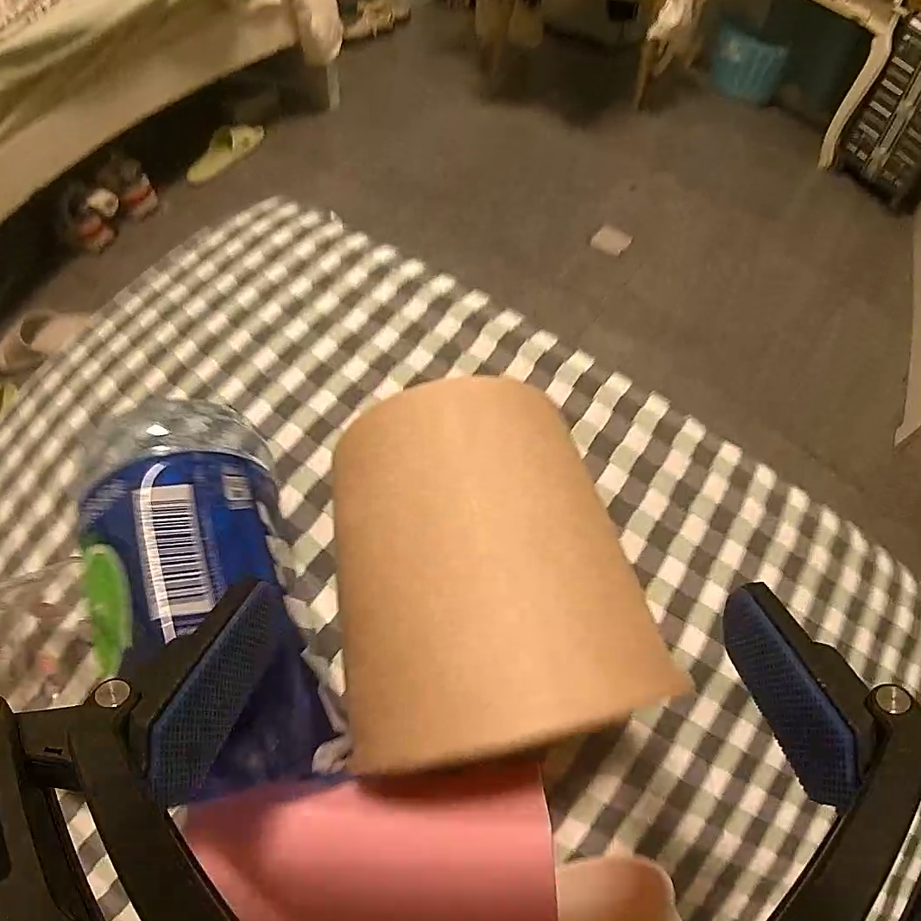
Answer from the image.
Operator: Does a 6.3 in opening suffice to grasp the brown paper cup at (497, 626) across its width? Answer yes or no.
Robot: yes
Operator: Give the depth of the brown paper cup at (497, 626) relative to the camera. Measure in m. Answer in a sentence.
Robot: The brown paper cup at (497, 626) lies at roughly 0.093 m from the camera.
